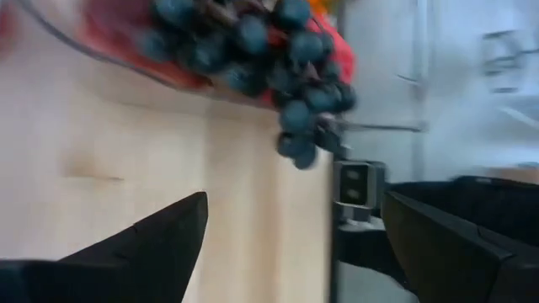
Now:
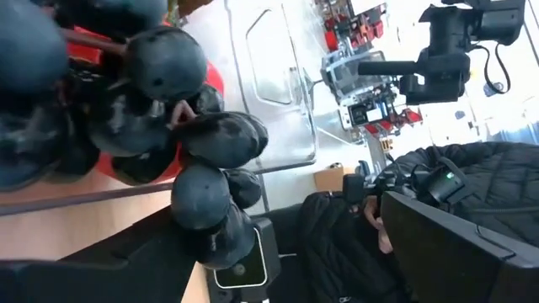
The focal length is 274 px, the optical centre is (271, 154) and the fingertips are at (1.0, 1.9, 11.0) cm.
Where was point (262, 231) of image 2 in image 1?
[372, 168]
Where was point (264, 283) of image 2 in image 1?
[368, 208]
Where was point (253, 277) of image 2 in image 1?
[358, 199]
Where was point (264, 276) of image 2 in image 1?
[366, 201]
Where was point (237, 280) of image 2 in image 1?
[347, 199]
